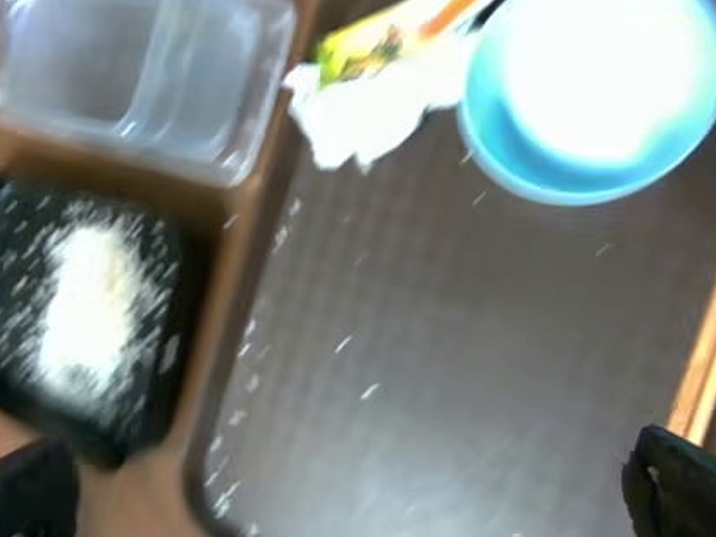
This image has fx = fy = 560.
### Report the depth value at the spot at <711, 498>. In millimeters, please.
75 mm or so.

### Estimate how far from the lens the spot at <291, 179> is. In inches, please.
Estimated at 15.2 in.

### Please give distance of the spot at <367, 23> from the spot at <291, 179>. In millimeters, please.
I get 112 mm.

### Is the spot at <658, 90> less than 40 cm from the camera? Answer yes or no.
Yes.

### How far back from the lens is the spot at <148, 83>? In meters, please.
It's 0.323 m away.

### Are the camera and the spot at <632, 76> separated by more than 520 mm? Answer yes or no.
No.

